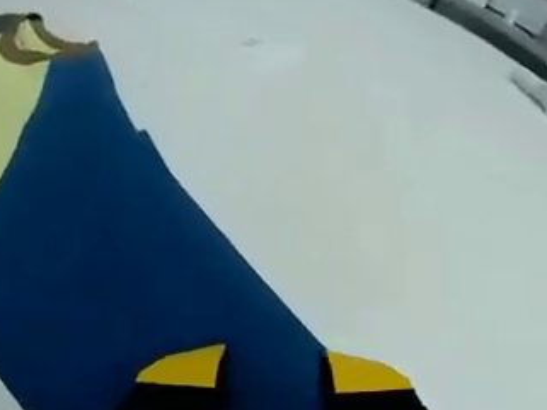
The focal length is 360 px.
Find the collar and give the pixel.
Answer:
[26, 34]

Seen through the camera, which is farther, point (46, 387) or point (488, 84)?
point (488, 84)

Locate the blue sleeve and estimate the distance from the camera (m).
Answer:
(137, 273), 0.154 m

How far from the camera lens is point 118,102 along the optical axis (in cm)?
22.6

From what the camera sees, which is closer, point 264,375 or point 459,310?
point 264,375

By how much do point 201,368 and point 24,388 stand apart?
8.4 cm

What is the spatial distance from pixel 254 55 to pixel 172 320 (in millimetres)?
259

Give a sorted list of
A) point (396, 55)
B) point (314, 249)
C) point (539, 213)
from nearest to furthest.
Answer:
point (314, 249) → point (539, 213) → point (396, 55)

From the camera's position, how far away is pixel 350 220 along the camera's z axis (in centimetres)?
21.1

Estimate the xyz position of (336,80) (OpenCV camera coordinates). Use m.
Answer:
(0.060, -0.116, 0.321)

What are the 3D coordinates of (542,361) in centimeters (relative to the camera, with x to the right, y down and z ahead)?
(17.5, 10.5, 17.0)

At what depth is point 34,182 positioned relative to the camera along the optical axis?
0.167 meters

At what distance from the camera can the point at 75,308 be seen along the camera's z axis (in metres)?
0.134

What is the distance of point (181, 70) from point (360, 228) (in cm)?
18.9

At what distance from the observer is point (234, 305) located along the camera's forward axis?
0.156 metres

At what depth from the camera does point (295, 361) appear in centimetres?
13.9

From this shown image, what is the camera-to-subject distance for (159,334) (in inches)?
5.43

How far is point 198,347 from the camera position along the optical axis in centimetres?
13.8

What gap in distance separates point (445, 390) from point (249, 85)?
0.254m
